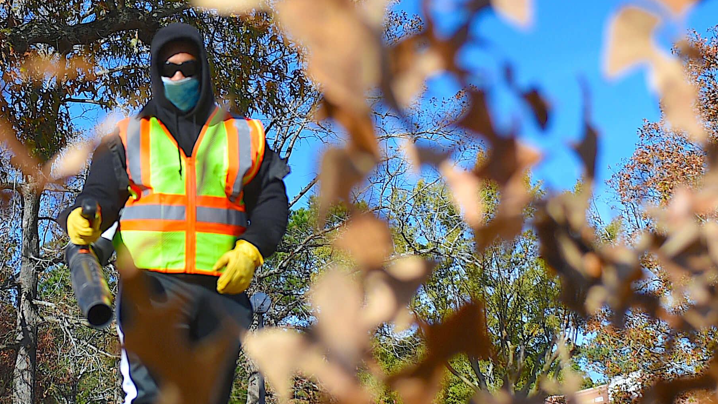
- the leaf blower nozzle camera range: 4.3 m
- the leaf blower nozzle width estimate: 0.1 m
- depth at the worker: 4.6 m
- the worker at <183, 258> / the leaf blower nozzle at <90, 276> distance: 0.4 m
